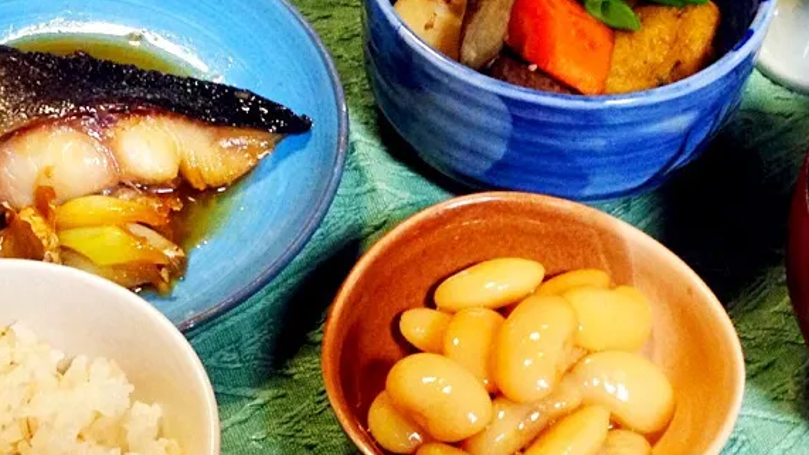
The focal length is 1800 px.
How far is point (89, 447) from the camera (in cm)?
41.6
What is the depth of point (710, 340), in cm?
44.6
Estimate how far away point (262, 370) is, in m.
0.47
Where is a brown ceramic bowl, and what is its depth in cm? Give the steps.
Position in the image: (558, 250)
Opposite edges: (337, 292), (740, 394)
Size in pixels = √((740 - 337)² + (394 - 292)²) = 416 px
True size ≈ 10.4 cm
Distance = focal length × true size / size in pixels = 1800 × 10.4 / 416 = 45.0 cm
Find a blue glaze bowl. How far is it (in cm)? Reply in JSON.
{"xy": [534, 118], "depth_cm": 46.9}
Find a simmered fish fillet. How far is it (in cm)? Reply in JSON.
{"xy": [60, 122], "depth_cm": 49.5}
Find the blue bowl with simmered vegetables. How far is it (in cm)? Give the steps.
Position in the image: (543, 21)
Opposite edges: (364, 10), (772, 13)
Size in pixels = √((772 - 364)² + (13 - 10)²) = 408 px
True size ≈ 11.5 cm
Distance = focal length × true size / size in pixels = 1800 × 11.5 / 408 = 50.7 cm
